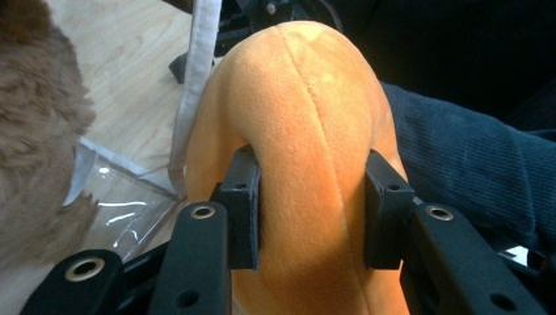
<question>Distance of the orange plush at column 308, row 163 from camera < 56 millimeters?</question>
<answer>nope</answer>
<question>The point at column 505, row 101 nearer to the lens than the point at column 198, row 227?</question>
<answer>nope</answer>
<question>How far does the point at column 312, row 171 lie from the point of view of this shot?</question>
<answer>roughly 82 millimeters</answer>
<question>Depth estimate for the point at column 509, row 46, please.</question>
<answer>roughly 985 millimeters</answer>
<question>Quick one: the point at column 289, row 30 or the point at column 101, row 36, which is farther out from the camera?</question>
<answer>the point at column 101, row 36</answer>
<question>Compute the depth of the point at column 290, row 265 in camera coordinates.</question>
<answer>roughly 82 millimeters</answer>
